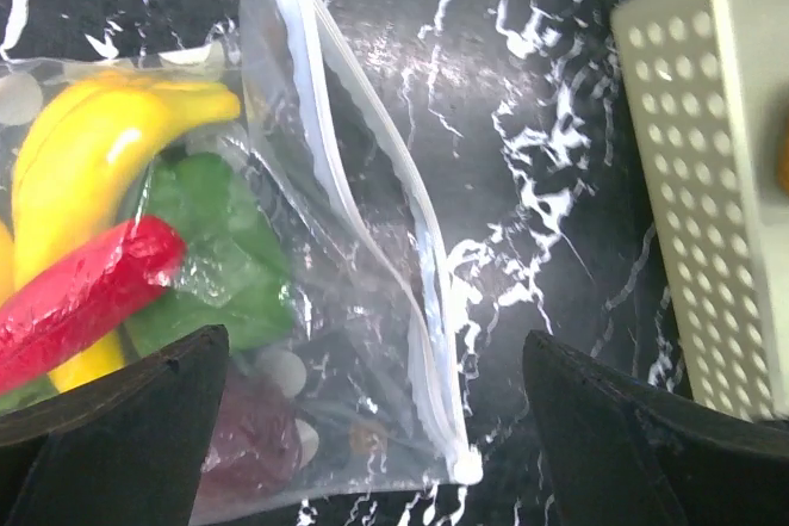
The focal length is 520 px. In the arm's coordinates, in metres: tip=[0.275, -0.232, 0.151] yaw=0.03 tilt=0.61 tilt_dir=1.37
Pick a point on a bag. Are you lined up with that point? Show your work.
Bag: at (128, 204)
Going straight down, the gripper lands at: (337, 244)
Offset right in the image ≈ -0.083 m
Offset up in the image ≈ 0.033 m
Image right, in the arm's axes = (cos(yaw), sin(yaw)) = (cos(0.03), sin(0.03)) = (1.000, 0.030)
Image up, in the arm's axes = (-sin(yaw), cos(yaw)) = (-0.030, 1.000)
Move = offset right × image right + offset up × image up = -0.083 × (1.000, 0.030) + 0.033 × (-0.030, 1.000) = (-0.084, 0.031) m
Goal = tip + move = (0.275, -0.232) + (-0.084, 0.031) = (0.191, -0.201) m
Distance to move = √((-0.084)² + 0.031²) = 0.090 m
Lined up (within 0.02 m)? 0.090 ≥ 0.02, so no
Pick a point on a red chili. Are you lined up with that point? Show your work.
Red chili: at (113, 274)
Going straight down, the gripper lands at: (337, 244)
Offset right in the image ≈ -0.086 m
Offset up in the image ≈ 0.011 m (measured in the arm's xy plane; from this camera angle, the point appears below the landing spot)
Image right, in the arm's axes = (cos(yaw), sin(yaw)) = (cos(0.03), sin(0.03)) = (1.000, 0.030)
Image up, in the arm's axes = (-sin(yaw), cos(yaw)) = (-0.030, 1.000)
Move = offset right × image right + offset up × image up = -0.086 × (1.000, 0.030) + 0.011 × (-0.030, 1.000) = (-0.086, 0.008) m
Goal = tip + move = (0.275, -0.232) + (-0.086, 0.008) = (0.189, -0.224) m
Distance to move = √((-0.086)² + 0.008²) = 0.086 m
Lined up (within 0.02 m)? 0.086 ≥ 0.02, so no
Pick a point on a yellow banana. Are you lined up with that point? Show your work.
Yellow banana: at (117, 115)
Going straight down, the gripper lands at: (337, 244)
Offset right in the image ≈ -0.083 m
Offset up in the image ≈ 0.065 m
Image right, in the arm's axes = (cos(yaw), sin(yaw)) = (cos(0.03), sin(0.03)) = (1.000, 0.030)
Image up, in the arm's axes = (-sin(yaw), cos(yaw)) = (-0.030, 1.000)
Move = offset right × image right + offset up × image up = -0.083 × (1.000, 0.030) + 0.065 × (-0.030, 1.000) = (-0.085, 0.063) m
Goal = tip + move = (0.275, -0.232) + (-0.085, 0.063) = (0.190, -0.169) m
Distance to move = √((-0.085)² + 0.063²) = 0.106 m
Lined up (within 0.02 m)? 0.106 ≥ 0.02, so no
